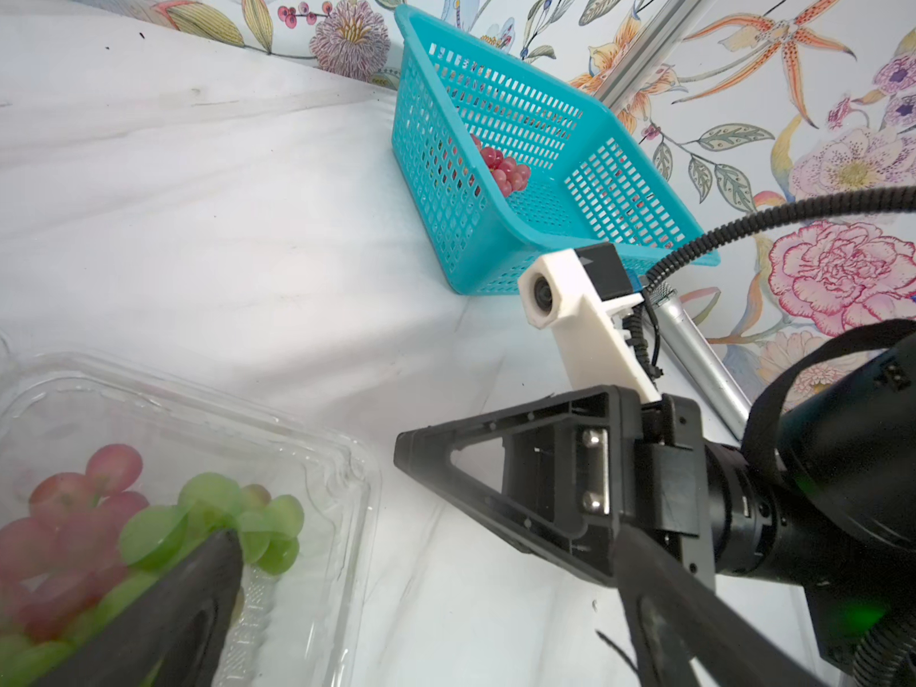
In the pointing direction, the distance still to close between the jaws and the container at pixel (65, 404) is 3 inches.
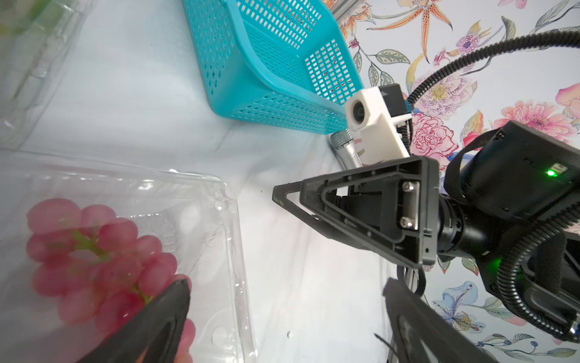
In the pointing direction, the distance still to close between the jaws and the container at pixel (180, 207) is 3 inches.
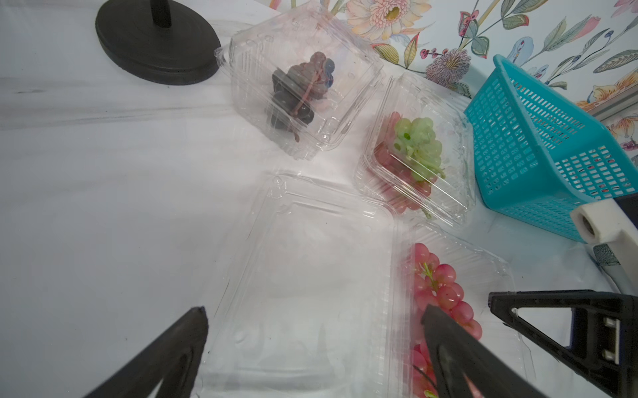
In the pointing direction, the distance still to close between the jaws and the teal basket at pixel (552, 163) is 7 inches.
